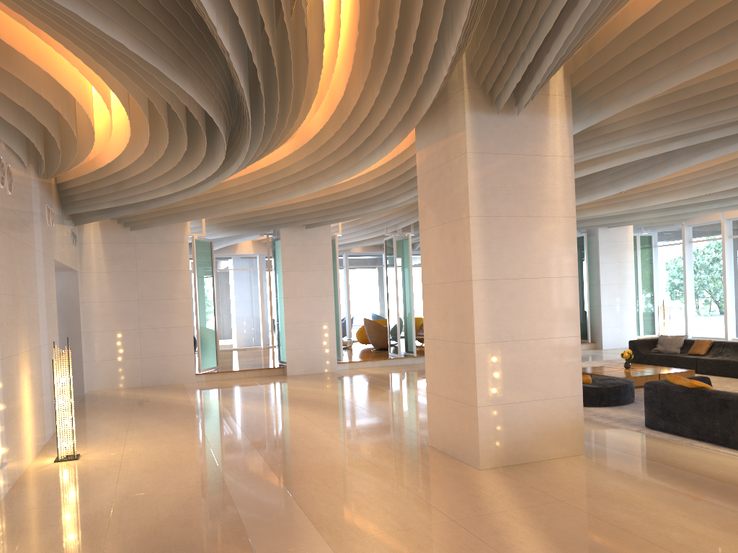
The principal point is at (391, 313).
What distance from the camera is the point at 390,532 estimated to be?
15.5 ft

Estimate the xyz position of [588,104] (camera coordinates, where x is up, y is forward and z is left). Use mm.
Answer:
(2221, 6775, -2092)

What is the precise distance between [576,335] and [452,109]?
2655 mm

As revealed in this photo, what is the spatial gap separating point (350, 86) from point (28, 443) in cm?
550

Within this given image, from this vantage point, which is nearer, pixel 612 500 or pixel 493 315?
pixel 612 500

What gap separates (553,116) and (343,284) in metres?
17.5

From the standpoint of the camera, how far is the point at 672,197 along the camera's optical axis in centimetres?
1330

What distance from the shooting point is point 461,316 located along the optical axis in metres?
6.51

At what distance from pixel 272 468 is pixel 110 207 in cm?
757

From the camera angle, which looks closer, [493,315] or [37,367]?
[493,315]

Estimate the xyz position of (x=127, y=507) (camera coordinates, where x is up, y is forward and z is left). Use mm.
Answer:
(-1705, 5594, 2304)

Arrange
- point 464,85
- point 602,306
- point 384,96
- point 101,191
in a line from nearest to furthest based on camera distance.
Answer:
point 464,85 < point 384,96 < point 101,191 < point 602,306

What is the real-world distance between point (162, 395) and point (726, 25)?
11333 millimetres

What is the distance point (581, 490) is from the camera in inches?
217

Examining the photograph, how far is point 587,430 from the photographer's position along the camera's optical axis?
7.86m

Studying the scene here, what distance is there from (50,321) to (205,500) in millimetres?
5226

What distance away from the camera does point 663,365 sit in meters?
13.2

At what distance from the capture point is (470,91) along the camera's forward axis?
6.24m

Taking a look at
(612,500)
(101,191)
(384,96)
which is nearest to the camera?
(612,500)

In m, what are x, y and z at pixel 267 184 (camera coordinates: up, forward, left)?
(2.20, 10.94, 2.12)

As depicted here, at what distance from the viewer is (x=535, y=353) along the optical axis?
6515 mm

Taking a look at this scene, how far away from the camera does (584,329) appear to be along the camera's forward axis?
1895cm

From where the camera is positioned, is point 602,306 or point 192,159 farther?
point 602,306
